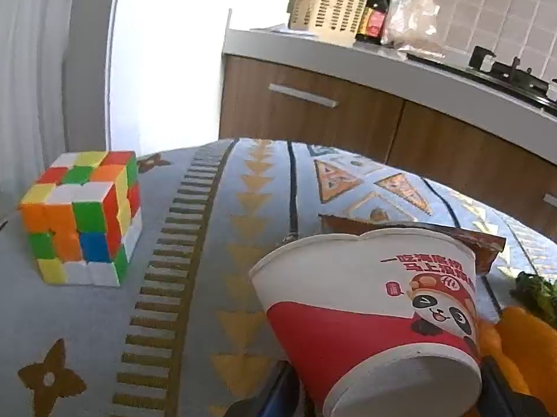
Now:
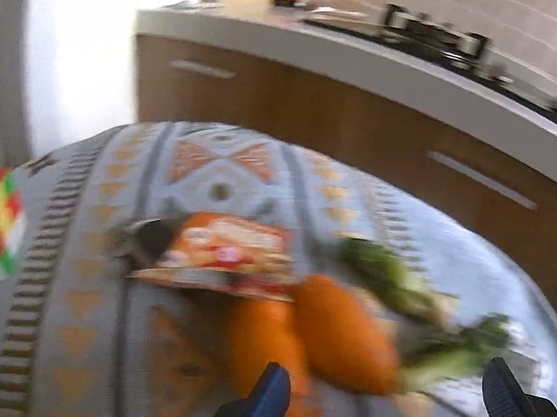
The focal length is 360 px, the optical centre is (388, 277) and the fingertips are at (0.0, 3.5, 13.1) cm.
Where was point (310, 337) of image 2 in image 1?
[525, 366]
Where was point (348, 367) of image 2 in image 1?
out of view
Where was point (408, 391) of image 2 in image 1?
out of view
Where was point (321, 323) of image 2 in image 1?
[534, 353]
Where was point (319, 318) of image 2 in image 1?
[530, 348]
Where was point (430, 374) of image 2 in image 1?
out of view
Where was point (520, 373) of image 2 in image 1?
out of view
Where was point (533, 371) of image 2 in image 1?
out of view
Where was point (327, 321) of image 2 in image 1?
[540, 350]
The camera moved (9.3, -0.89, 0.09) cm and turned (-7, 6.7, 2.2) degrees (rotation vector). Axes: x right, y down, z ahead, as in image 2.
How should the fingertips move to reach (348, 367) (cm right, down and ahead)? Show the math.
Match in image 1: out of view, so can't triangulate
Depth by eye ≈ 18.1 cm
Right of the camera ≈ -2.1 cm
Down from the camera ≈ 4.7 cm
From the fingertips = (right, down, depth) − fingertips = (-2.1, 4.7, 18.1) − (0.0, 3.5, 13.1) = (-2.1, 1.2, 5.0) cm
Between the fingers? no
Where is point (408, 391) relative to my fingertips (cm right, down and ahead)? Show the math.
Match in image 1: out of view, so can't triangulate
Depth by eye ≈ 18.6 cm
Right of the camera ≈ 1.1 cm
Down from the camera ≈ 6.2 cm
From the fingertips = (right, down, depth) − fingertips = (1.1, 6.2, 18.6) − (0.0, 3.5, 13.1) = (1.1, 2.7, 5.5) cm
Between the fingers? no
